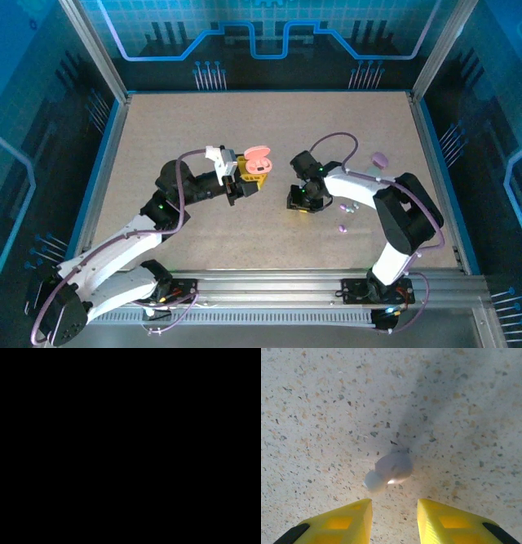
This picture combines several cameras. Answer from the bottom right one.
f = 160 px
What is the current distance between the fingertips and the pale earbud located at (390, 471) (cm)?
2.3
